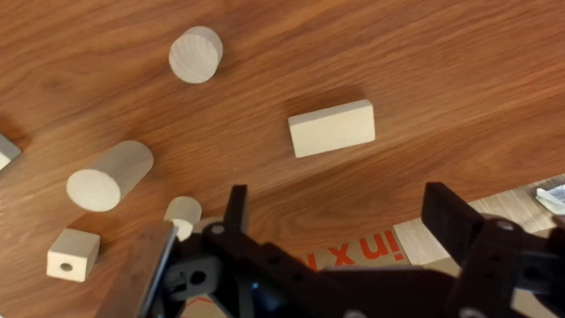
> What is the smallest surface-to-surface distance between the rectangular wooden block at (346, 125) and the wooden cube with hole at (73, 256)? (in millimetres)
193 mm
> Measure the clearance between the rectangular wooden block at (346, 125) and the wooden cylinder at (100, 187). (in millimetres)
109 mm
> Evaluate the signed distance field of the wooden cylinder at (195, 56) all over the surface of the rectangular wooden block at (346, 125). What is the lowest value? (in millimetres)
64 mm
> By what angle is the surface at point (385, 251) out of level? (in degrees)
71 degrees
